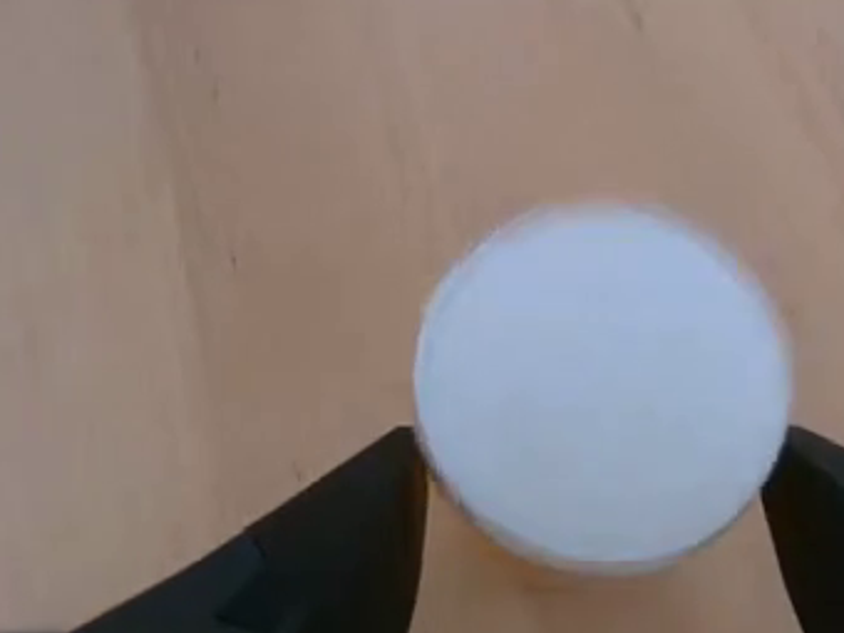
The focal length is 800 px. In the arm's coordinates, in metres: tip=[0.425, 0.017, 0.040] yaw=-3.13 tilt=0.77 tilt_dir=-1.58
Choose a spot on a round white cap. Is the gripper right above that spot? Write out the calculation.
Round white cap: pixel (601, 381)
Where the gripper would land: (613, 461)
Offset right in the image ≈ -0.003 m
Offset up in the image ≈ 0.006 m
Image right, in the arm's axes = (cos(yaw), sin(yaw)) = (cos(-3.13), sin(-3.13)) = (-1.000, -0.012)
Image up, in the arm's axes = (-sin(yaw), cos(yaw)) = (0.012, -1.000)
Move = offset right × image right + offset up × image up = -0.003 × (-1.000, -0.012) + 0.006 × (0.012, -1.000) = (0.003, -0.006) m
Target = tip + move = (0.425, 0.017) + (0.003, -0.006) = (0.428, 0.011) m
Distance to move = √(0.003² + (-0.006)²) = 0.007 m
Lined up (within 0.02 m)? 0.007 < 0.02, so yes
